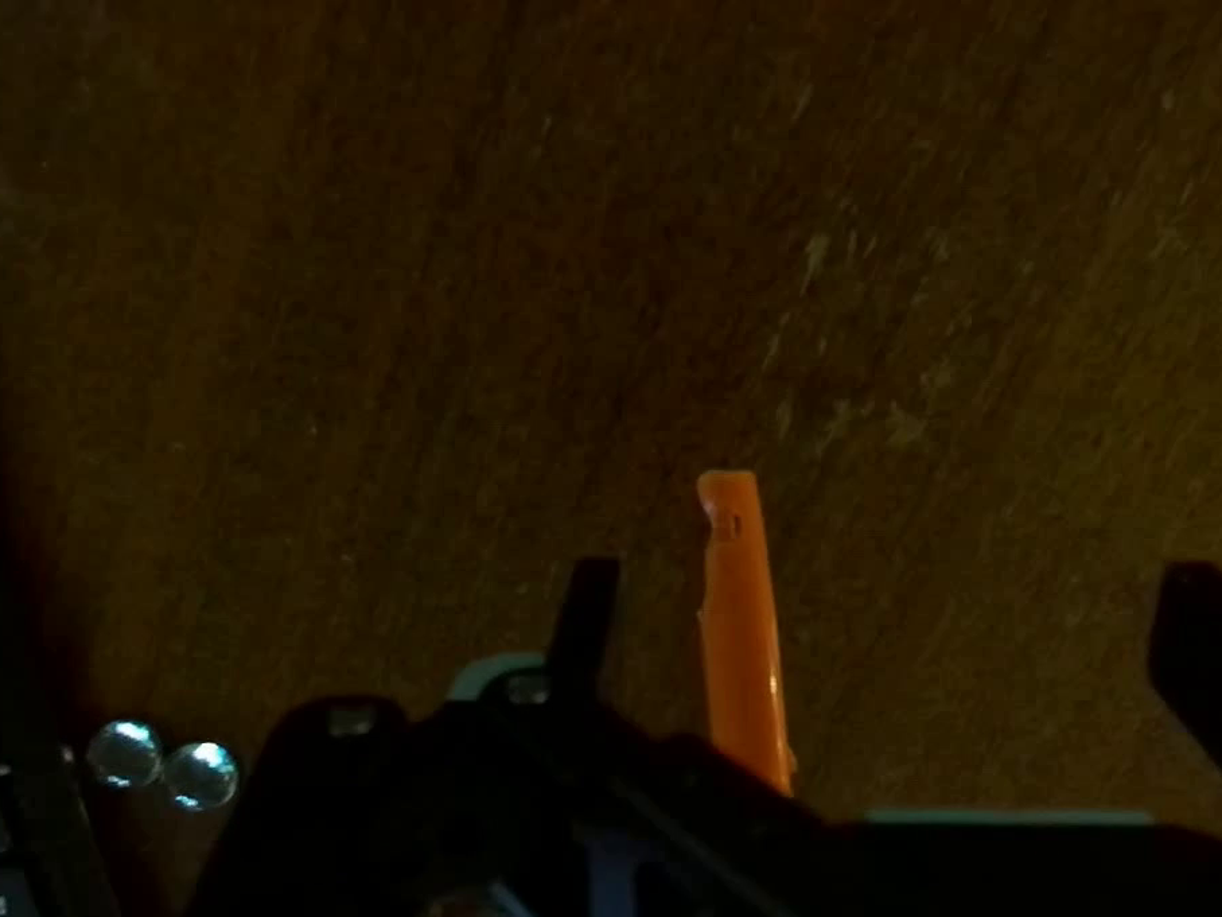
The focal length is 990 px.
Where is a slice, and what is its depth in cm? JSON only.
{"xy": [746, 641], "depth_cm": 21.7}
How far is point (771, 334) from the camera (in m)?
0.244
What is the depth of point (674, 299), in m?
0.241
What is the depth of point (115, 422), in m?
0.240
